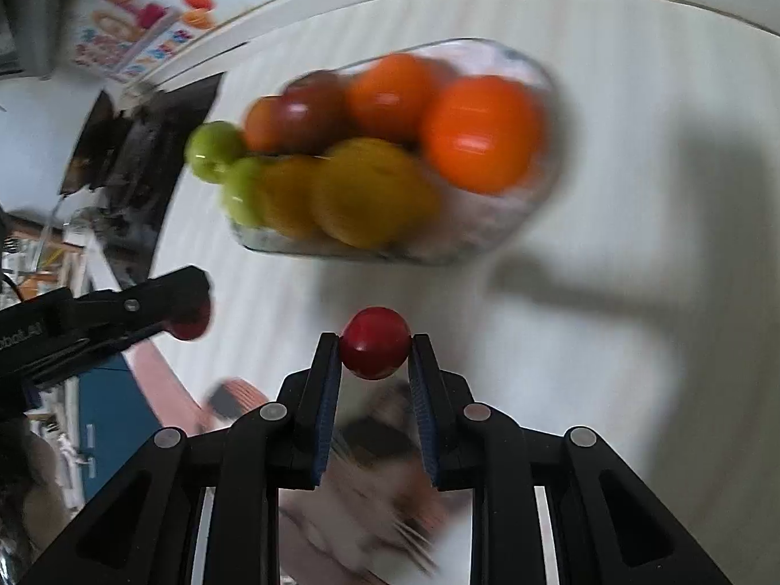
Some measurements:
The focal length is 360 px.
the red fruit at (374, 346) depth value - 106 millimetres.
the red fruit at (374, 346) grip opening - 21 millimetres.
